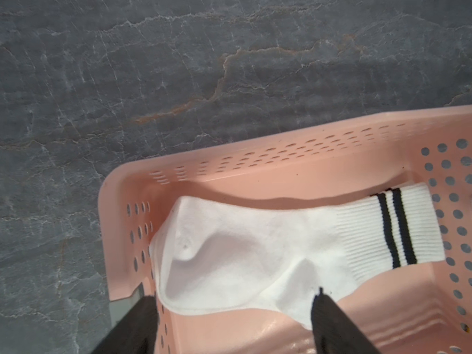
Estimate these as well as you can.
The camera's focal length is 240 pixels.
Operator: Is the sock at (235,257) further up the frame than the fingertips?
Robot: Yes.
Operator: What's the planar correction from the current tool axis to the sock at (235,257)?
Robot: The gripper should go 0.4 centimeters to the right and 4.9 centimeters down.
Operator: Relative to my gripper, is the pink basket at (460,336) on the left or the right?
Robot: Right!
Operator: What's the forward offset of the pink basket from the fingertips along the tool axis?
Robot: Around 7.3 centimeters to go.
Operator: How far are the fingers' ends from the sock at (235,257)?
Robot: 9.1 centimeters from the fingertips.
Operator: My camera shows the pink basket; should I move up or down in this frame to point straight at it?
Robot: Down in the wrist-cam view.
